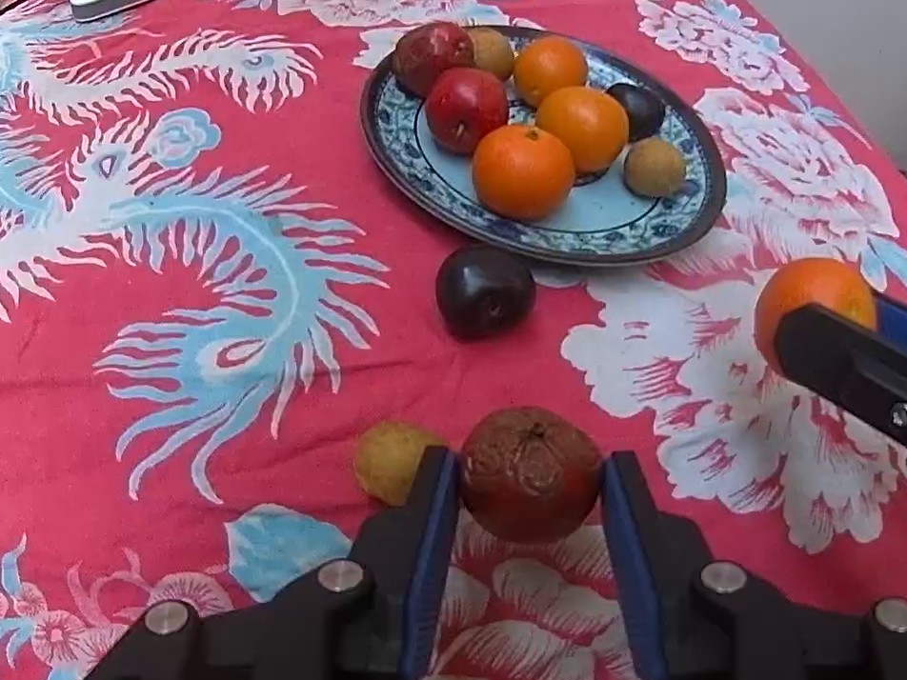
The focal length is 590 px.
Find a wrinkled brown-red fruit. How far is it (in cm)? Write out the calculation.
Position in the image: (530, 470)
Edges: (462, 475), (597, 475)
Size in the image = 597 − 462 = 135 px
True size ≈ 2.7 cm
Distance = focal length × true size / size in the image = 590 × 2.7 / 135 = 11.8 cm
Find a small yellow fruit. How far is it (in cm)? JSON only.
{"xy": [387, 457], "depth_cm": 12.8}
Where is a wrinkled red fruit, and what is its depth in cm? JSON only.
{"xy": [430, 49], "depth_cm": 20.1}
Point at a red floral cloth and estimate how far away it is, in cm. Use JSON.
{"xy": [149, 281], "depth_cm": 15.6}
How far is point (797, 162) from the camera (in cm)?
28.1
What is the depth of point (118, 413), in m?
0.132
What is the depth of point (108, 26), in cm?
21.9
